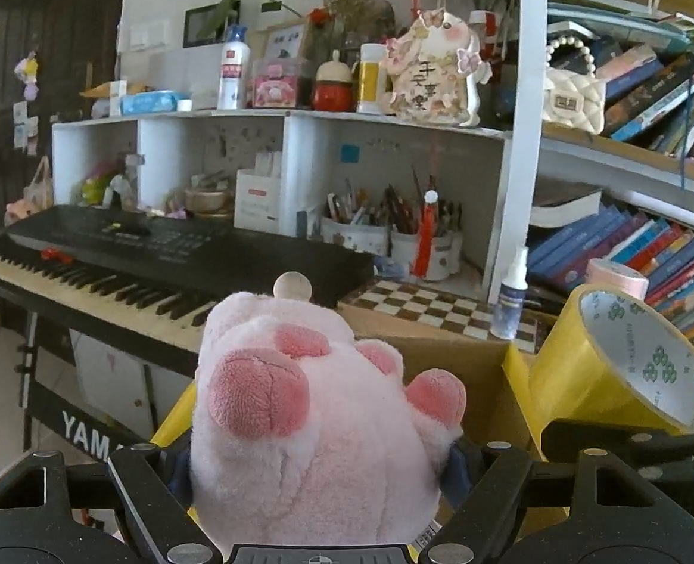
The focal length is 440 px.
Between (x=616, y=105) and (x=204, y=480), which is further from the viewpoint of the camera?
(x=616, y=105)

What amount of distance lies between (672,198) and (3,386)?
7.472 ft

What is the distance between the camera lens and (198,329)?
55.7 cm

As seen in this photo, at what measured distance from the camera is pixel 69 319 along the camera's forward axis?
1.956 ft

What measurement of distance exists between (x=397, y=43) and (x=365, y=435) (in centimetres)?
64.7

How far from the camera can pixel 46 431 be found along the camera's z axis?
98.1 cm

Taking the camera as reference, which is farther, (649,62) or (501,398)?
(649,62)

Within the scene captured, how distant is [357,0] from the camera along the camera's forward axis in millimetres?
706

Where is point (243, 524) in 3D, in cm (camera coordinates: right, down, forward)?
(-2.3, 5.4, 8.7)

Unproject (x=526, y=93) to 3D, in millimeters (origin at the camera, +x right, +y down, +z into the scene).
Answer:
(255, -268, 554)

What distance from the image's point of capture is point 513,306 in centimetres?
51.9

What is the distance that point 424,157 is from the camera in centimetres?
92.0

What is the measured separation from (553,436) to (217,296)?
1.836 feet

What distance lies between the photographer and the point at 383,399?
0.107m

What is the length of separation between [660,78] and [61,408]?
4.639ft

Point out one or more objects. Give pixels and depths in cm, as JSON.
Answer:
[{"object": "plush paw", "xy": [314, 418], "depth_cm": 9.2}]

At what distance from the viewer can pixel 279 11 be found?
0.928 metres

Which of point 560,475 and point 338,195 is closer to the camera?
point 560,475
